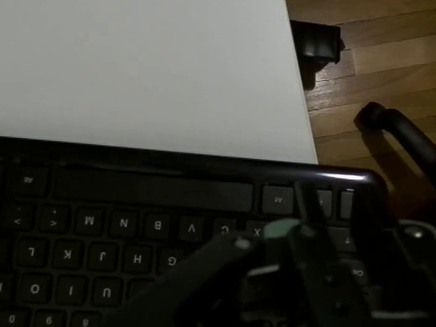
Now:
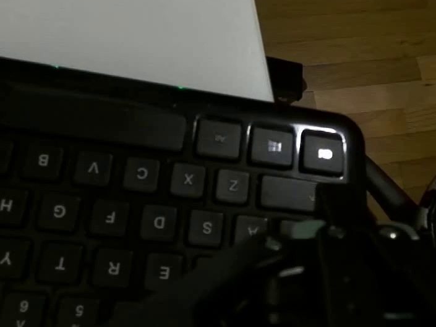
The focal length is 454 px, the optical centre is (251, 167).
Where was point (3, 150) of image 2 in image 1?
[131, 220]
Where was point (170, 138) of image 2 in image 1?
[243, 202]
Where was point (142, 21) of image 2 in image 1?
[214, 102]
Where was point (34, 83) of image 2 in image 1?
[145, 168]
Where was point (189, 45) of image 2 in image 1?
[250, 119]
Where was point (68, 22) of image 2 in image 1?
[160, 109]
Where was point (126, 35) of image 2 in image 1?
[203, 115]
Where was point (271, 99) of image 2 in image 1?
[314, 157]
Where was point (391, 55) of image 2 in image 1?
[430, 6]
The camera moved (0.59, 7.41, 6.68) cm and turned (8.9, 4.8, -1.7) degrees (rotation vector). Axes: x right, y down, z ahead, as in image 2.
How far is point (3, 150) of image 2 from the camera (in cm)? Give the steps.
In image 1: (131, 220)
Lens distortion: small
Without the rotation = (131, 220) rotated by (-8.9, -4.8, 1.7) degrees = (82, 291)
Parallax in y = 291 - 150 = 141 px
Pixels from centre = 291 - 167 = 124 px
Depth = (focal length × move down - pixels from centre × move ahead) / parallax = (454 × 7.41 - 124 × 6.68) / 141 = (3364.14 - 828.32) / 141 = 2535.82 / 141 = 18.0 cm
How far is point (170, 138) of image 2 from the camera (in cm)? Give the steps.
In image 1: (243, 202)
Lens distortion: small
Without the rotation = (243, 202) rotated by (-8.9, -4.8, 1.7) degrees = (202, 274)
Parallax in y = 274 - 138 = 136 px
Pixels from centre = 274 - 167 = 107 px
Depth = (focal length × move down - pixels from centre × move ahead) / parallax = (454 × 7.41 - 107 × 6.68) / 136 = (3364.14 - 714.76) / 136 = 2649.38 / 136 = 19.5 cm
